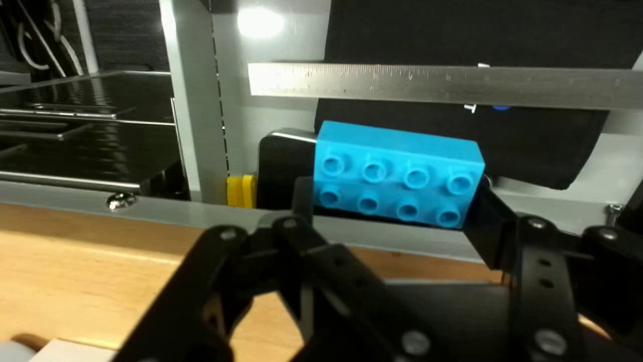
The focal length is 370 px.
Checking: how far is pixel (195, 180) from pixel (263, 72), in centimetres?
10.6 centimetres
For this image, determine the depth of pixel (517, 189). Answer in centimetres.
31.0 centimetres
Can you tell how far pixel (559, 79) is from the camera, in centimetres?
25.6 centimetres
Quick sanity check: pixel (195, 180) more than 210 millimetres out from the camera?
Yes
